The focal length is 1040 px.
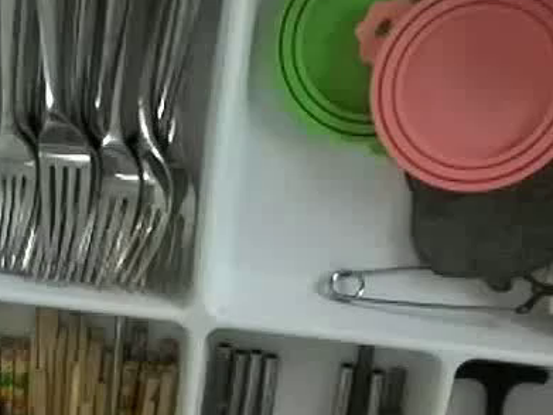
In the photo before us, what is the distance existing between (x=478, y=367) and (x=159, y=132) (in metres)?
0.198

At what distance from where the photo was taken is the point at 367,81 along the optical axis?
49.1cm

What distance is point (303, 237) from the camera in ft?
1.700

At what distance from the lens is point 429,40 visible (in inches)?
18.64

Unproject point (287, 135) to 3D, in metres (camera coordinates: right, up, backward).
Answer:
(0.004, 0.033, -0.505)

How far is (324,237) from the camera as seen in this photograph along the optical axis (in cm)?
51.9

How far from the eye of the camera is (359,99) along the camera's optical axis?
49.4 centimetres

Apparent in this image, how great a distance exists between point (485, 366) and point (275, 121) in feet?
0.530

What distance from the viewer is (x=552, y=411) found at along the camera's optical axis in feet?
1.793

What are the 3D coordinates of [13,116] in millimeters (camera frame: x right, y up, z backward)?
(-124, 44, -487)

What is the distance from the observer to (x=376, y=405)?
0.545m

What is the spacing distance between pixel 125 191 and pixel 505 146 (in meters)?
0.170

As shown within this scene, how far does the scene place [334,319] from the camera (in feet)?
1.639

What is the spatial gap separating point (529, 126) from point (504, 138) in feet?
0.036

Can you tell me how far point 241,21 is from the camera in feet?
1.540

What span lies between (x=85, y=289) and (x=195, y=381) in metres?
0.070

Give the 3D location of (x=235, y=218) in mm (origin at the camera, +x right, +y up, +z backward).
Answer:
(-21, -6, -515)

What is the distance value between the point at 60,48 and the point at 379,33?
0.142 metres
